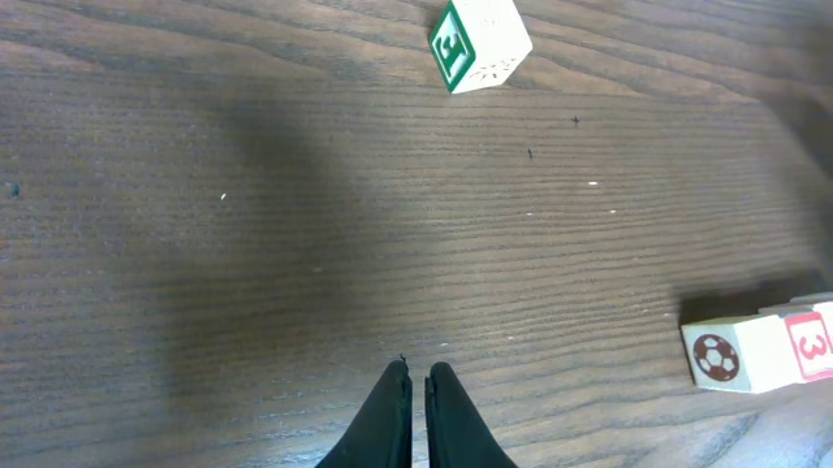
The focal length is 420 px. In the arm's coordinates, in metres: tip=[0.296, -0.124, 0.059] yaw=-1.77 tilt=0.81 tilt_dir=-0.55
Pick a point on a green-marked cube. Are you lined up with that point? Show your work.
Green-marked cube: pixel (480, 47)
Going straight down, the gripper lands at: (354, 374)
Offset right in the picture ≈ 0.039 m
Offset up in the picture ≈ 0.131 m
Picture right, in the arm's axes = (cos(yaw), sin(yaw)) = (cos(-1.77), sin(-1.77)) = (-0.198, -0.980)
Picture up, in the arm's axes = (-sin(yaw), cos(yaw)) = (0.980, -0.198)
Move = offset right * picture right + offset up * picture up = 0.039 * (-0.198, -0.980) + 0.131 * (0.980, -0.198) = (0.121, -0.064) m
Target = tip + move = (0.296, -0.124) + (0.121, -0.064) = (0.417, -0.188) m
Distance to move = sqrt(0.121^2 + (-0.064)^2) = 0.137 m
Lined up (within 0.02 m)? 0.137 >= 0.02, so no
